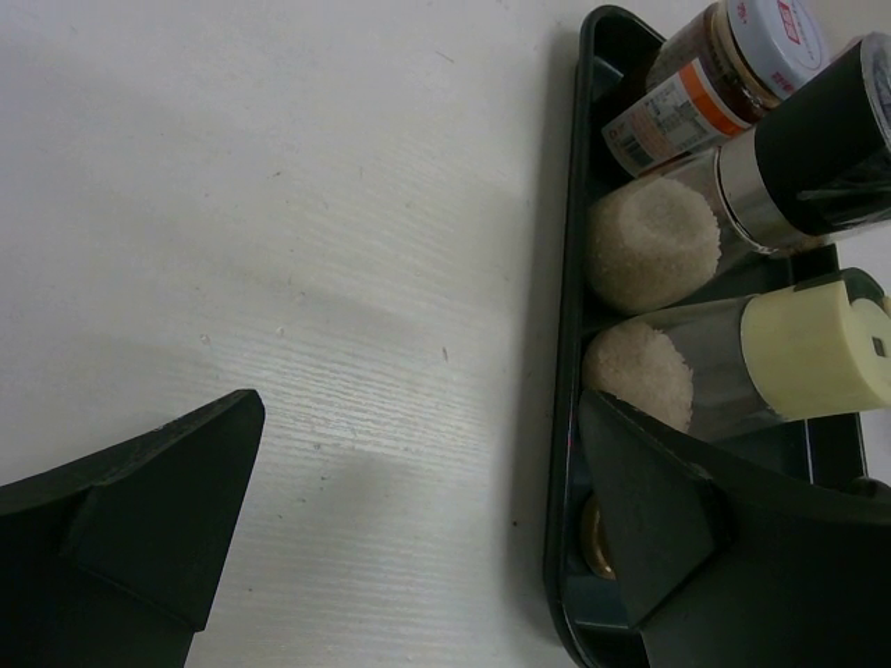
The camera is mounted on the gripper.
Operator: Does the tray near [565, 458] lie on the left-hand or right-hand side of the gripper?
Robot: right
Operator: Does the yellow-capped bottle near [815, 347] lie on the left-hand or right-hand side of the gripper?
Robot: right
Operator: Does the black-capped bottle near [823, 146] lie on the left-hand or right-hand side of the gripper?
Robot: right
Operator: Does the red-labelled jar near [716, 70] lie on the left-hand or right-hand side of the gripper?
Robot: right
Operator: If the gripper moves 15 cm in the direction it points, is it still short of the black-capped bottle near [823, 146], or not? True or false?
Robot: false
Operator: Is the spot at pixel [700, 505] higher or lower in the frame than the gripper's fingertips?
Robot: lower
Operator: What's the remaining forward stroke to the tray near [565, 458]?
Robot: approx. 0.6 in
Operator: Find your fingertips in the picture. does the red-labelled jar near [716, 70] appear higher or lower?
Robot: higher
